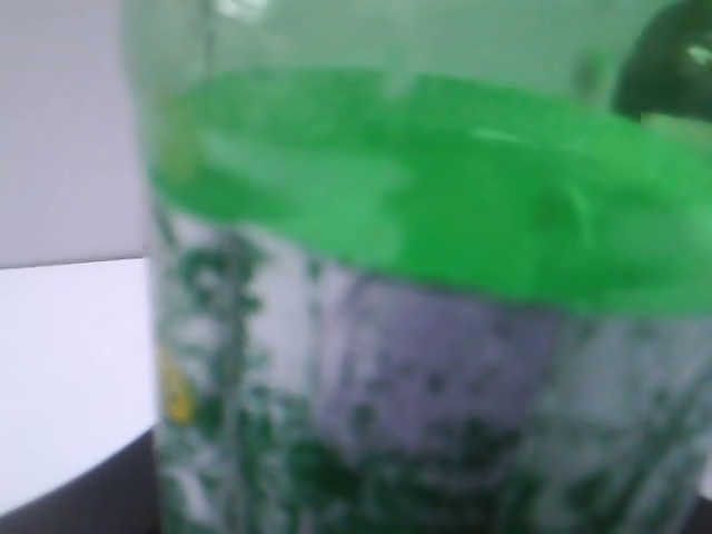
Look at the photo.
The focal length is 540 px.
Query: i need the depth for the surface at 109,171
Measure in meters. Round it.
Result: Estimated at 0.34 meters.
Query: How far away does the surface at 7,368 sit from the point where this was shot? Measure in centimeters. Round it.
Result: Depth: 24 centimeters.
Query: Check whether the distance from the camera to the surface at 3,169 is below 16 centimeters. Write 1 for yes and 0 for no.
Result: 0
